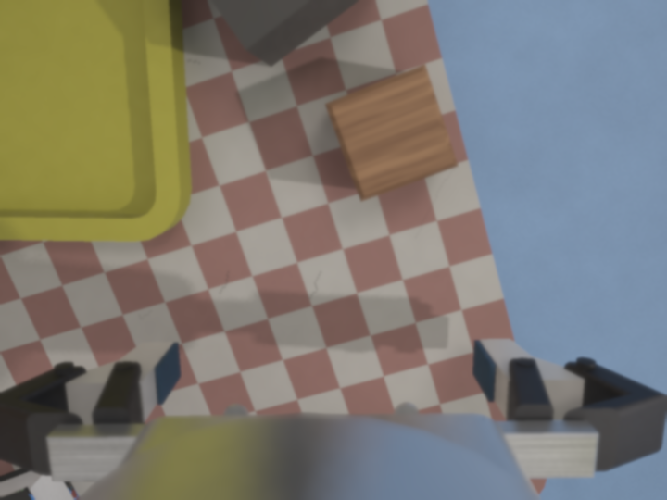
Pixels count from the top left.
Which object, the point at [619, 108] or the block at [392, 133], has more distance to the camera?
The more distant is the point at [619, 108].
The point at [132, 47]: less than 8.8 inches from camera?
yes
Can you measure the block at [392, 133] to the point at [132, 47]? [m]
approx 0.080 metres
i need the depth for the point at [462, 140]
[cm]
15.8 centimetres from the camera.
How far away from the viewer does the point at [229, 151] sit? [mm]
About 161 millimetres.
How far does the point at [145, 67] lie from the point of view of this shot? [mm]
Close to 153 millimetres.
